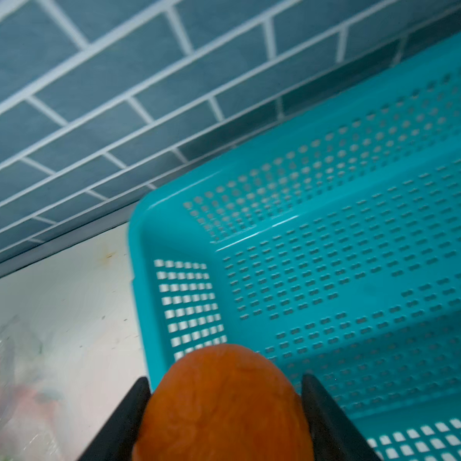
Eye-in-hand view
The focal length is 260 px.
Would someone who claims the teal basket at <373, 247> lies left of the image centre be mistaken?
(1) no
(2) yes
(2)
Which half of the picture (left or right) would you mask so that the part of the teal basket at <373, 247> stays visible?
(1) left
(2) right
(1)
